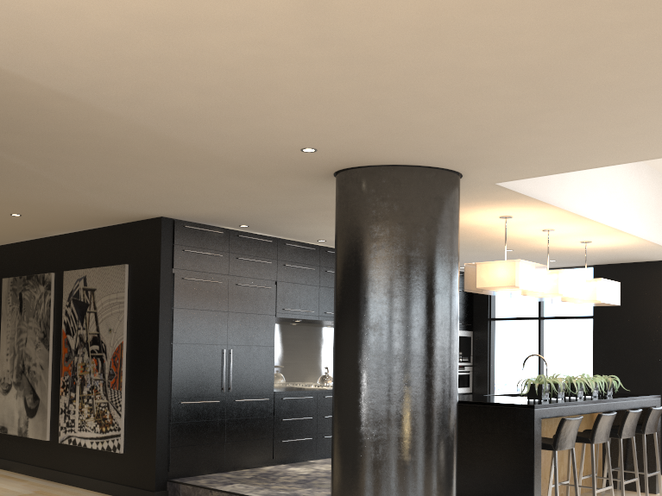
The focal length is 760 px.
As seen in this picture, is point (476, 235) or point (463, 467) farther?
point (476, 235)

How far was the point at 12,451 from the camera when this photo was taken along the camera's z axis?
341 inches

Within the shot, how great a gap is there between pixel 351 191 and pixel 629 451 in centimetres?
513

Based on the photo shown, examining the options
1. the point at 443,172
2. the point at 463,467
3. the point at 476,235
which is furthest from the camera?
the point at 476,235

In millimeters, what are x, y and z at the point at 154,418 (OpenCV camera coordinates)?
(-1661, 1608, 7012)

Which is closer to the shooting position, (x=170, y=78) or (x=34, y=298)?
(x=170, y=78)

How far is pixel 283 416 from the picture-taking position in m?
8.28

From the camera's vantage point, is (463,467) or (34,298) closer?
(463,467)

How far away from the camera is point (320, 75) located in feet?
12.0

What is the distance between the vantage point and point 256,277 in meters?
8.14

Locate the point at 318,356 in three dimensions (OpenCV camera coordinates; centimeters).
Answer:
(-16, 142, 986)

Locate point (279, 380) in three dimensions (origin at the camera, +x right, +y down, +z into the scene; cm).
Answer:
(-64, 163, 925)

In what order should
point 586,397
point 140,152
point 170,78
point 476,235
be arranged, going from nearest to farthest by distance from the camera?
point 170,78, point 140,152, point 586,397, point 476,235

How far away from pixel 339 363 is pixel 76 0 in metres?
3.07

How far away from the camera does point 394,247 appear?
5.21 meters

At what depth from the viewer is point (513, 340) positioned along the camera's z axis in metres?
11.2

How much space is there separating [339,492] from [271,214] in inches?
114

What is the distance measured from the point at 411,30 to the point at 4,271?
7489 mm

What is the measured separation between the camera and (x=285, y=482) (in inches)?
277

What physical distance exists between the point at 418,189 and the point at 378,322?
0.95m

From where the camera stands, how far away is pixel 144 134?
4.63m

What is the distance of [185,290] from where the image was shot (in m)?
7.39

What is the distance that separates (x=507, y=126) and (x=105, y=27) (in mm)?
2298
